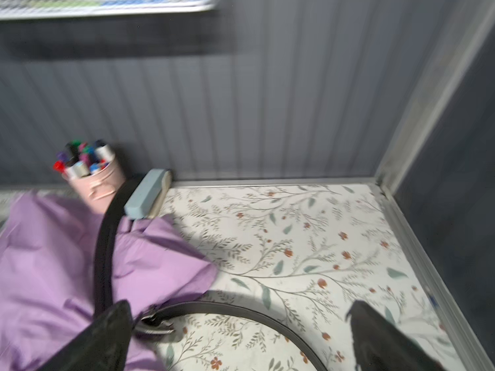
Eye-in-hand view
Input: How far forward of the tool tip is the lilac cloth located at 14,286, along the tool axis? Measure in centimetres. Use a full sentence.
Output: To be level with the lilac cloth located at 14,286, the gripper must still advance 15.7 cm.
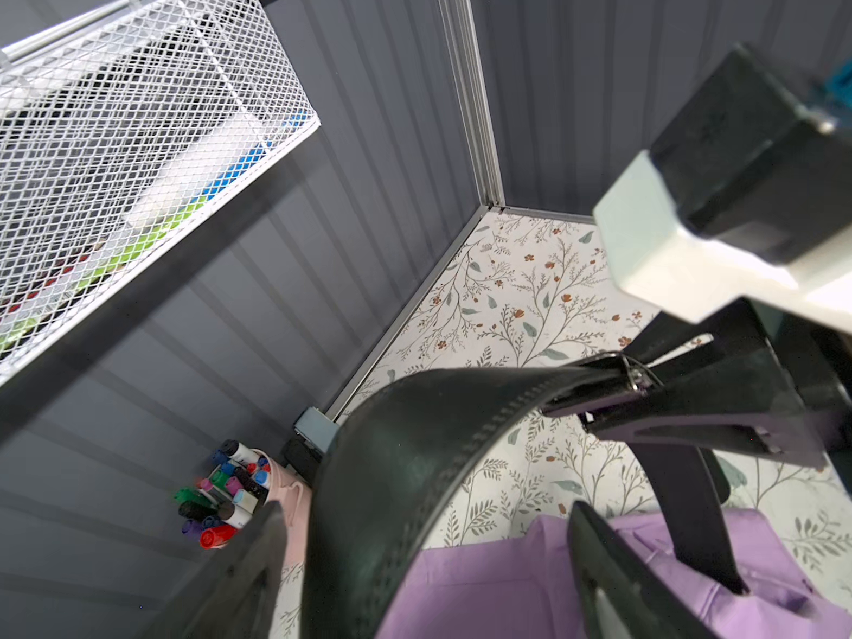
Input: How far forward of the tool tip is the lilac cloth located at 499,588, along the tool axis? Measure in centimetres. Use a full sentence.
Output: To be level with the lilac cloth located at 499,588, the gripper must still advance 14.5 cm.
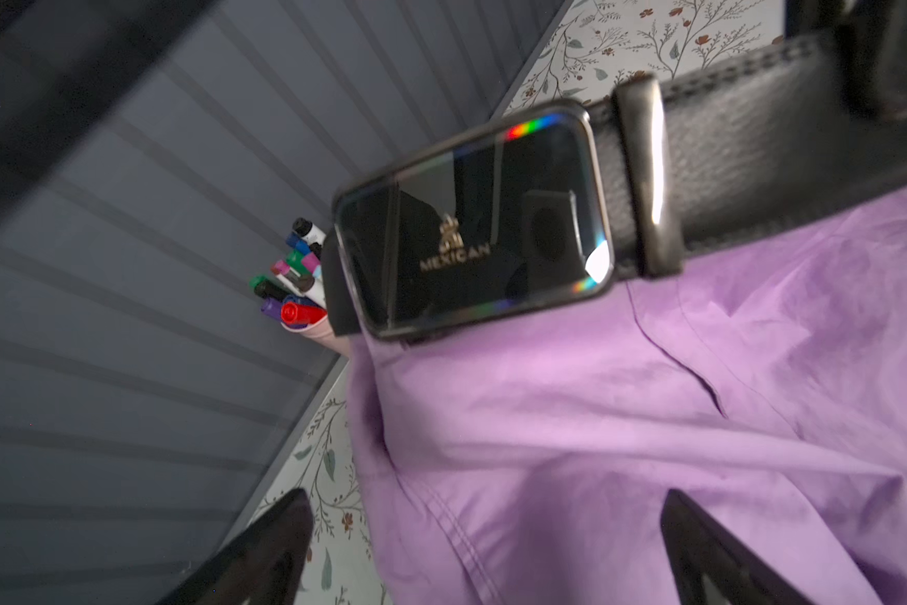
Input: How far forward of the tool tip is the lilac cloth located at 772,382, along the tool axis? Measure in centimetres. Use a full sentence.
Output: To be level with the lilac cloth located at 772,382, the gripper must still advance 8.5 cm.
